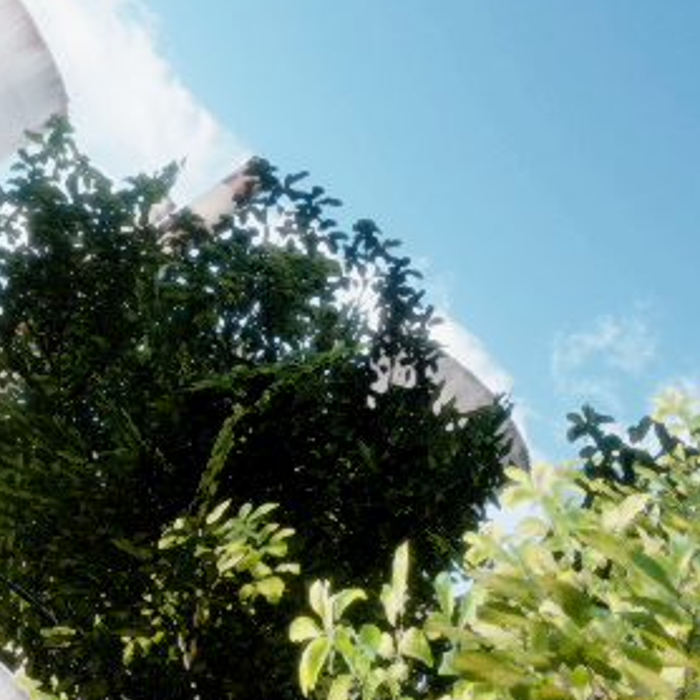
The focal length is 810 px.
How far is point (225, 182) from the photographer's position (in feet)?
250

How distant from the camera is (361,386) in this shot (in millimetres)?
6003

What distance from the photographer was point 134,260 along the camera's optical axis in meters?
9.26

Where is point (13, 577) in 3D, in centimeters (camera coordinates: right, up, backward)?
(-332, -229, -779)

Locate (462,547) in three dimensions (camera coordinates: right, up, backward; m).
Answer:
(1.37, -2.47, -9.65)

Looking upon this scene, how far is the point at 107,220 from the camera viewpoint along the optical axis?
9.94 m

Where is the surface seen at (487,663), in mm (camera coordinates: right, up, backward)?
(341, -787, -1933)

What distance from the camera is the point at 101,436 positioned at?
10548 mm

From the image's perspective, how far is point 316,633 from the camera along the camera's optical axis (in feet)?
6.77

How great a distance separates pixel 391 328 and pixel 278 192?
2056mm

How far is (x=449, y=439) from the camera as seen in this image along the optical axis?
10.1 m

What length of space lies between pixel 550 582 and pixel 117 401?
879 cm

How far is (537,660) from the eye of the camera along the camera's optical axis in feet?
5.93

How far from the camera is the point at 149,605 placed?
4649 mm
